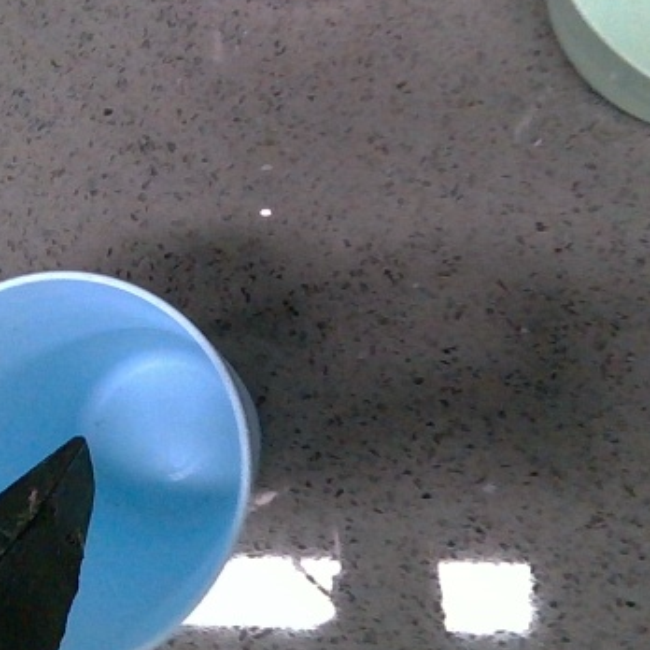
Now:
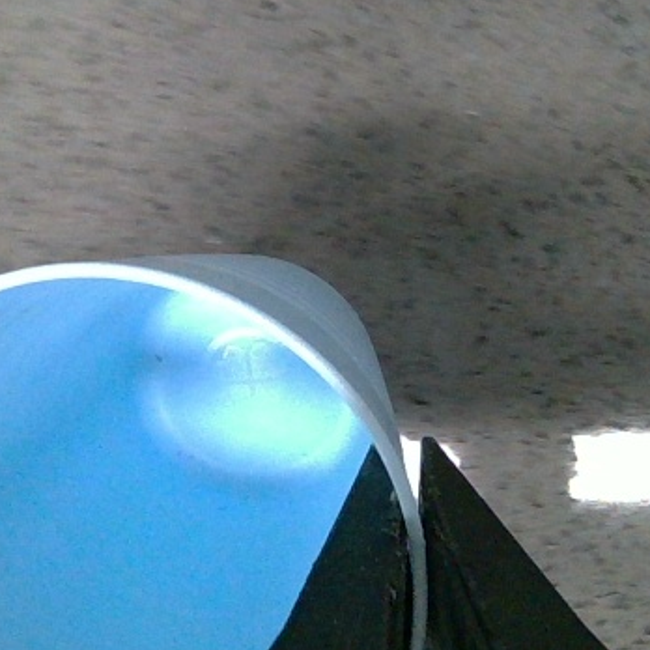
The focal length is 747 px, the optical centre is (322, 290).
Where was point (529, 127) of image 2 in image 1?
[309, 226]
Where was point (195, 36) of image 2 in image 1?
[41, 130]
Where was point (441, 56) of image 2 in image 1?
[244, 165]
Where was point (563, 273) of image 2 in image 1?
[331, 346]
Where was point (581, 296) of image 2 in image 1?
[345, 365]
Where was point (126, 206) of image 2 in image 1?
out of view
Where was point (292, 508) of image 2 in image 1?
hidden
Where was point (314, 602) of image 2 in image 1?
on the gripper
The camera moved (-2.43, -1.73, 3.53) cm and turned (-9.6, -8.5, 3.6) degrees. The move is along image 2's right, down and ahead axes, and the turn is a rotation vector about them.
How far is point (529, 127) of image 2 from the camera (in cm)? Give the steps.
Match in image 1: (309, 226)
Lens distortion: small
Without the rotation = (309, 226) rotated by (9.6, 8.5, -3.6) degrees = (414, 93)
Disparity in x = 414 - 529 = -115 px
Pixels from centre = 414 - 322 = 92 px
Depth = (focal length * move right - pixels from centre * move ahead) / disparity = (747 * (-2.43) - 92 * 3.53) / (-115) = (-1815.21 - 324.76) / (-115) = -2139.97 / (-115) = 18.6 cm
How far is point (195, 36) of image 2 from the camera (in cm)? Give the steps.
Match in image 1: (41, 130)
Lens distortion: small
Without the rotation = (41, 130) rotated by (9.6, 8.5, -3.6) degrees = (138, 18)
Disparity in x = 138 - 195 = -57 px
Pixels from centre = 138 - 322 = -184 px
Depth = (focal length * move right - pixels from centre * move ahead) / disparity = (747 * (-2.43) - (-184) * 3.53) / (-57) = (-1815.21 - (-649.52)) / (-57) = -1165.69 / (-57) = 20.5 cm
